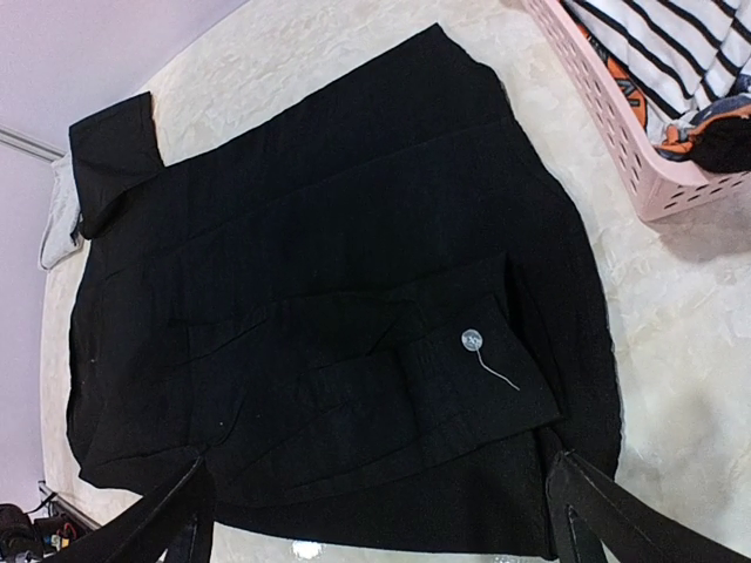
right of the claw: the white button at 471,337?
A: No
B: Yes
B
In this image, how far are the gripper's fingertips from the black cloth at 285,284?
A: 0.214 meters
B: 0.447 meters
A
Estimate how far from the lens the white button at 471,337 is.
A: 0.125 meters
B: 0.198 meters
B
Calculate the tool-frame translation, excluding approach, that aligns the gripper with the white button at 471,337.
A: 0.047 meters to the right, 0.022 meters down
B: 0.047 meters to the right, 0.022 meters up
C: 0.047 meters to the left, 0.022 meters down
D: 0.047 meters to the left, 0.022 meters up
A
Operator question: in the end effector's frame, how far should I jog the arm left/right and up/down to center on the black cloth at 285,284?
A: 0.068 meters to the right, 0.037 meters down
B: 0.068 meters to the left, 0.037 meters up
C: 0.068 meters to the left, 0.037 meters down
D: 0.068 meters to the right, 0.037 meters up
C
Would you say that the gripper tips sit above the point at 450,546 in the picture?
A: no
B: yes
B
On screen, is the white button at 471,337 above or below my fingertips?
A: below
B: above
B
